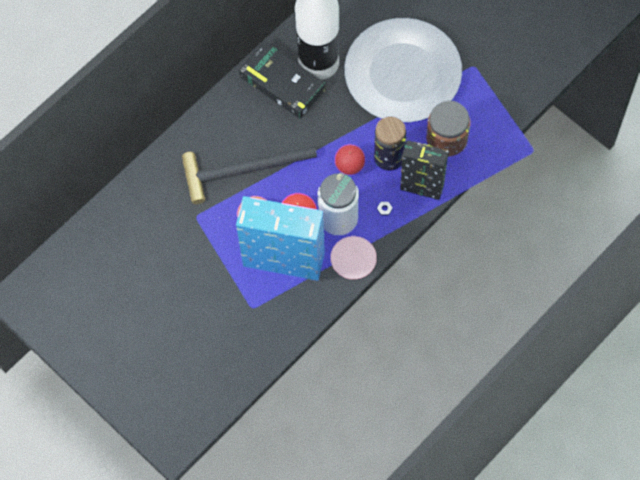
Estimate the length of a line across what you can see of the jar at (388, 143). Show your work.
Actual size ≈ 6.4 cm
Opposite edges: (374, 143), (405, 143)
Size in pixels = 405 − 374 = 31 px
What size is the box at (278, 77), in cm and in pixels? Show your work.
Actual size ≈ 17.3 cm
Opposite edges: (250, 57), (314, 102)
Size in pixels = √((314 − 250)² + (102 − 57)²) = 78 px
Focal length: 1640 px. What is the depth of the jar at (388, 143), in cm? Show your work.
Distance from the camera = focal length × actual size / size in pixels = 1640 × 6.4 / 31 = 338.6 cm
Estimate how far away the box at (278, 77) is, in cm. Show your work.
Distance from the camera = focal length × actual size / size in pixels = 1640 × 17.3 / 78 = 363.7 cm
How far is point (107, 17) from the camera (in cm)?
452.4
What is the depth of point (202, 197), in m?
3.428
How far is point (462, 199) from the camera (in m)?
4.300
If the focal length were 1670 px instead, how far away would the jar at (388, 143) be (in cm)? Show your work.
Distance from the camera = focal length × actual size / size in pixels = 1670 × 6.4 / 31 = 344.8 cm
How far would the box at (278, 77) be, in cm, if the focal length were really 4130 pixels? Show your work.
Distance from the camera = focal length × actual size / size in pixels = 4130 × 17.3 / 78 = 916.0 cm
